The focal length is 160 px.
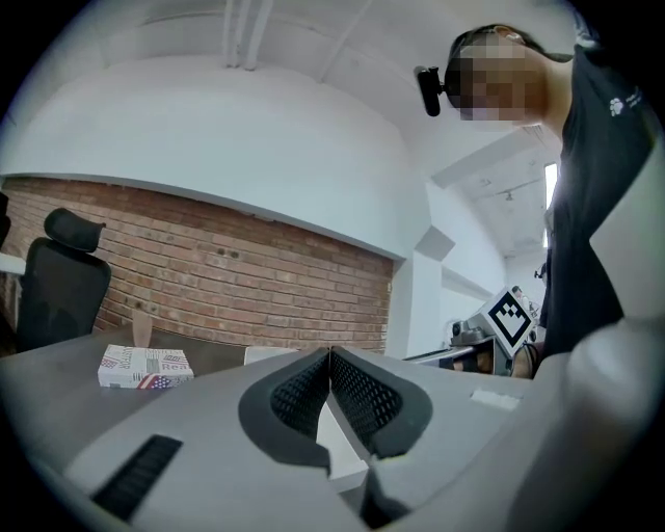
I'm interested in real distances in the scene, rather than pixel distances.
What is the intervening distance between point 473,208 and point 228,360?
373.1 cm

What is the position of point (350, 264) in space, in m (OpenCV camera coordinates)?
(0.121, -0.014, 1.037)

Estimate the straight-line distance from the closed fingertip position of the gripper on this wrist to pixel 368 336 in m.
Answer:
1.04

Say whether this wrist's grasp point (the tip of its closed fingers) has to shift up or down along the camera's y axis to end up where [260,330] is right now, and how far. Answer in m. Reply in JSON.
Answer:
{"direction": "down", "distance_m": 0.278}

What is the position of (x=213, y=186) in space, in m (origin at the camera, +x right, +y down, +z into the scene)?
(-0.566, -0.382, 0.596)

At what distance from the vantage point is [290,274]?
0.85 metres

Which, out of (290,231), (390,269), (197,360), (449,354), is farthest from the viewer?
(390,269)

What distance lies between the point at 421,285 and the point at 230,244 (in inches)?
49.06

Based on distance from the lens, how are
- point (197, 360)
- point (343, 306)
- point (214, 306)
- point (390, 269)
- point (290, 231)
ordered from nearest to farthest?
point (197, 360) < point (214, 306) < point (290, 231) < point (343, 306) < point (390, 269)

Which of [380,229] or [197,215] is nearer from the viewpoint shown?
[197,215]

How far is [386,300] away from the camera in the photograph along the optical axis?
3.741 ft

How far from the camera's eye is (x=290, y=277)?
84.5cm

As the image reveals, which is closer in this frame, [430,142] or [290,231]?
[290,231]

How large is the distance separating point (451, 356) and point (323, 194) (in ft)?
2.97

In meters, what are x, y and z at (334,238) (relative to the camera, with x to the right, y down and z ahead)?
(0.010, -0.183, 1.005)

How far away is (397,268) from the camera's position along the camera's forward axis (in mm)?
1167

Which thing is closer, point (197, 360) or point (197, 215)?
point (197, 360)

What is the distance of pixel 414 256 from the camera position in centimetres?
106.0

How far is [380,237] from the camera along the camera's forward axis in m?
1.01

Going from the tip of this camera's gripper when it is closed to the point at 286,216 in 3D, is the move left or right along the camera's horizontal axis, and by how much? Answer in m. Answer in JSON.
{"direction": "left", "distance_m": 0.242}

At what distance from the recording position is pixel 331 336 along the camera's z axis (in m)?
0.91

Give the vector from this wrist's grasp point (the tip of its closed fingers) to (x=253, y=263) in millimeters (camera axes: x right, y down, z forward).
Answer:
(-421, -70, 657)

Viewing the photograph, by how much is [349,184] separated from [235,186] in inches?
26.76

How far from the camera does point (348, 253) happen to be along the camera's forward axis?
41.01 inches

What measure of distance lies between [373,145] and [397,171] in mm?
317

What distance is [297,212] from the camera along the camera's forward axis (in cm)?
77.2

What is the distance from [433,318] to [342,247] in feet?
2.97
